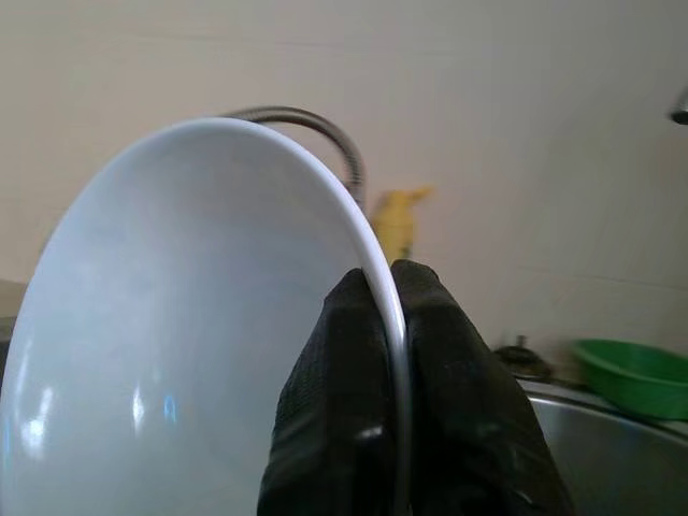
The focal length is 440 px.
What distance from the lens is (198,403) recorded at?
0.15m

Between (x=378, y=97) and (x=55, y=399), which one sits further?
(x=378, y=97)

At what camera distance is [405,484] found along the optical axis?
0.06 metres

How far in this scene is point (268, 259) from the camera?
0.13 meters

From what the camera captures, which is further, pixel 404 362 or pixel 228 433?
pixel 228 433

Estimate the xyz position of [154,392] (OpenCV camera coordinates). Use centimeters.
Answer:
(-6.5, 4.8, 14.9)

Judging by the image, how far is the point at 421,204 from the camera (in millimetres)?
538

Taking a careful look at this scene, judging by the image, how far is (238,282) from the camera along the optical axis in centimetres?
14.1

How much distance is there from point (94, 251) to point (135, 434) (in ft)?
0.21

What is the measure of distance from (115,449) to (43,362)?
3.7cm

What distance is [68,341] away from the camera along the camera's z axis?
0.478 ft

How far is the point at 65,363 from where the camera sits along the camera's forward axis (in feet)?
0.48

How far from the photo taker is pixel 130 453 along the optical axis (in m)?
0.14

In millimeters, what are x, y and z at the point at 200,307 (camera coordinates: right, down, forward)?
(-49, 19, 148)

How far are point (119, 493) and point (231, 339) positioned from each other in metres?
0.06

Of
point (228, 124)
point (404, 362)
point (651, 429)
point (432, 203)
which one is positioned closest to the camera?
point (404, 362)

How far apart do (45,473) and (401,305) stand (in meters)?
0.14

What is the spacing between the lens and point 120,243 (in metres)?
0.14

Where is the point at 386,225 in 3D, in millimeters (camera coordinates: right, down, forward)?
(49, -33, 510)

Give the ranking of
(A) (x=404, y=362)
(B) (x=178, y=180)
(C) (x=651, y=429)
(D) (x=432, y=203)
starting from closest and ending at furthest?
(A) (x=404, y=362)
(B) (x=178, y=180)
(C) (x=651, y=429)
(D) (x=432, y=203)

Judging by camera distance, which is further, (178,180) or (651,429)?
(651,429)

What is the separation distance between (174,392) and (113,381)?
0.02 metres
